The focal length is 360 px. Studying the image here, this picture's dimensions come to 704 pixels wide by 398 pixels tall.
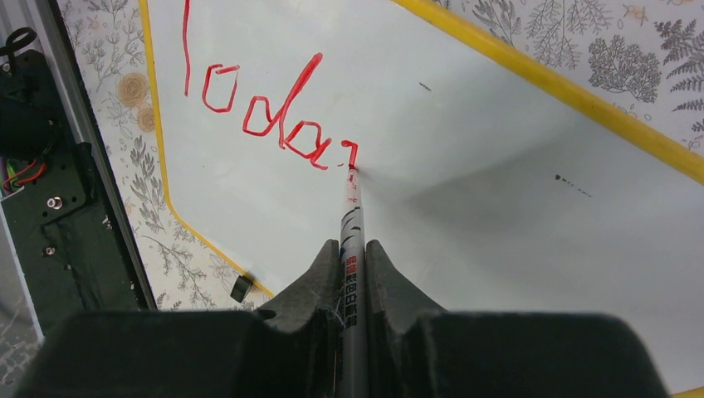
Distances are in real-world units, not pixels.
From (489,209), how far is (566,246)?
0.117ft

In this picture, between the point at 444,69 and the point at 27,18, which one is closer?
the point at 444,69

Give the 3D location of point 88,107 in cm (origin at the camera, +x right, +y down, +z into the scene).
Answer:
(-31.3, -11.2, 41.5)

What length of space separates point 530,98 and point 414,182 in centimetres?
6.6

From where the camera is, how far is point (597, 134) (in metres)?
0.126

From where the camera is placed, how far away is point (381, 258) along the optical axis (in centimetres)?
11.9

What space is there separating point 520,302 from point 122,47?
0.476m

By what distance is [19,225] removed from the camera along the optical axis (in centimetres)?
40.7

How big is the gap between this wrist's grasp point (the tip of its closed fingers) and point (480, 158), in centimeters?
6.6

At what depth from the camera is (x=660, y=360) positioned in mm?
160

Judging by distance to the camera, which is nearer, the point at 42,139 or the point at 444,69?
the point at 444,69

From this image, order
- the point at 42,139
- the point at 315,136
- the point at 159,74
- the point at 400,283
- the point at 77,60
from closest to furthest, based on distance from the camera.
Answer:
the point at 400,283 < the point at 315,136 < the point at 159,74 < the point at 42,139 < the point at 77,60

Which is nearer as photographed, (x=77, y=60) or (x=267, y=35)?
(x=267, y=35)

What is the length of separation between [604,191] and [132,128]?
17.33 inches

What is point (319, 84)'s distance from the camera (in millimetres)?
178

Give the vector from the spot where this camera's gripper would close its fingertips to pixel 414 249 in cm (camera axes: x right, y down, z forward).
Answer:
(3.4, 0.8, 5.4)

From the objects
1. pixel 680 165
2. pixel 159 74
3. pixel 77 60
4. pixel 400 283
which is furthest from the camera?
pixel 77 60

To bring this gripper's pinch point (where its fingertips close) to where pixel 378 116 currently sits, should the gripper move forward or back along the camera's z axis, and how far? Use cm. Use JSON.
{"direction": "forward", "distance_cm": 2.1}

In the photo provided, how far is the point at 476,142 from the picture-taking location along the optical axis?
0.152 m

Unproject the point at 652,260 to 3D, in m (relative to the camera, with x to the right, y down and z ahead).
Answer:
(0.117, 0.023, 0.139)

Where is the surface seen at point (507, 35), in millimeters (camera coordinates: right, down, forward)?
(147, -163, 344)

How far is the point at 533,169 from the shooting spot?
0.475 feet

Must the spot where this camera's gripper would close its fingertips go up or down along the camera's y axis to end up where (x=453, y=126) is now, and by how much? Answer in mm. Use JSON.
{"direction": "up", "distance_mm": 51}

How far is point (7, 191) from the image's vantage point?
41.5 cm

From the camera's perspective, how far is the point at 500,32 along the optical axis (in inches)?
13.59

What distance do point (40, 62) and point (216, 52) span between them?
14.40 inches

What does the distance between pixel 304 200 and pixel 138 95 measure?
29.4 cm
